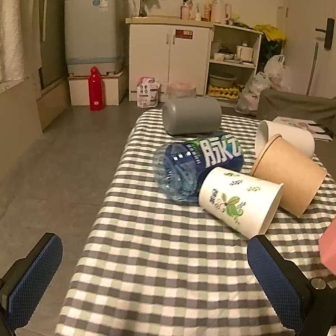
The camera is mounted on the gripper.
Where along the depth axis is the desk @ column 162, row 287, counting from the camera? A rough figure will do. Say it as you would aloud.
Nineteen centimetres
Based on this photo, what's the distance between the point at column 295, row 38 and the brown paper cup @ column 291, row 175? A rough figure will do. Say it as you would aloud.
Two hundred thirteen centimetres
How much distance separates the camera from the grey cup @ column 192, row 115? A rough figure will do. Say it as you would aloud.
Forty-one centimetres
From where this photo was taken, how far away is the point at column 141, row 68? A rough figure will do. Say it as you would aloud.
One hundred ninety centimetres
Between the desk @ column 162, row 287 and the point at column 58, row 99, how far is it? A rough figure will do. Say it as you would aloud.
One hundred ninety-two centimetres
the depth at the point at column 58, row 99? A rough figure will do. Say it as you would aloud.
One hundred seventy-one centimetres
I need to know which of the floral paper cup @ column 239, row 201 and the point at column 192, row 24 is farther from the camera.
The point at column 192, row 24
Say the depth of the brown paper cup @ column 291, row 175. A rough figure will do. Say it as you would aloud.
Twenty-five centimetres
